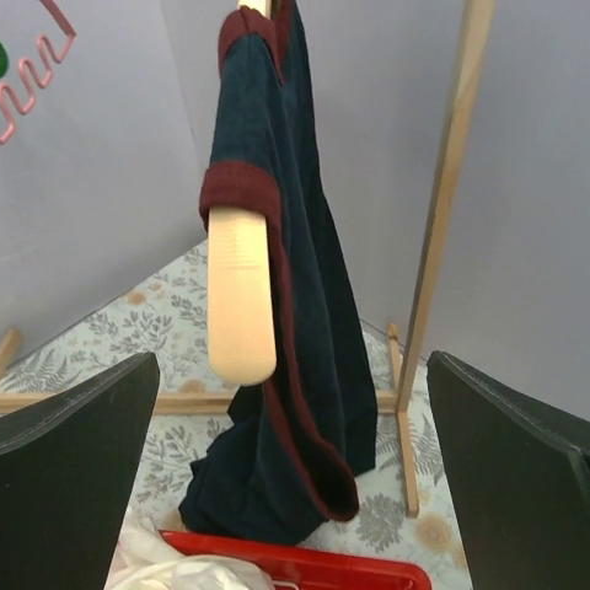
**Question:** Am I, at my fingertips, closer than 8 in to the red tray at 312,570?
A: No
B: Yes
**Answer:** A: No

**Question:** Operator question: is the navy cloth at 274,476 to the gripper's left in this view?
A: No
B: Yes
**Answer:** B: Yes

**Question:** Work out how far the gripper fingertips are from the white cloth at 145,564.
A: 16.2 in
B: 7.9 in
**Answer:** A: 16.2 in

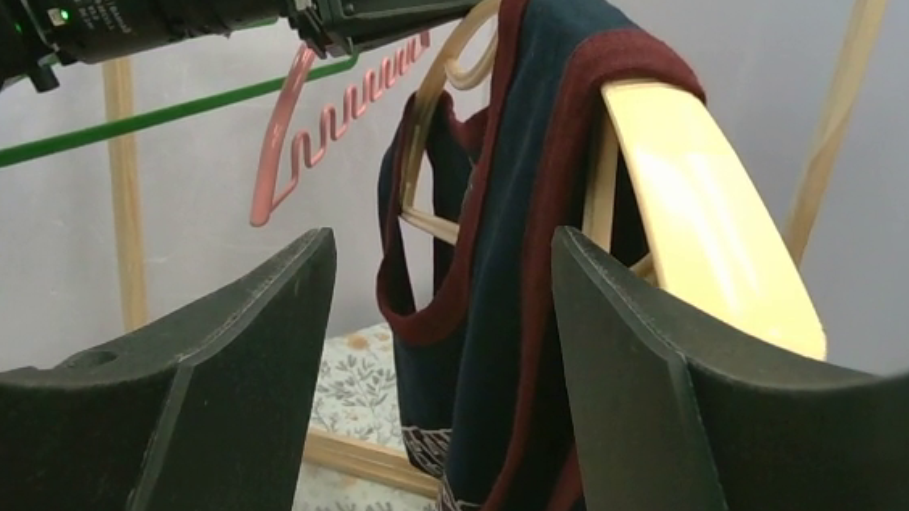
**Question:** Am I, at my fingertips, closer than 2 in to the navy cloth at 481,373?
A: No
B: Yes
**Answer:** A: No

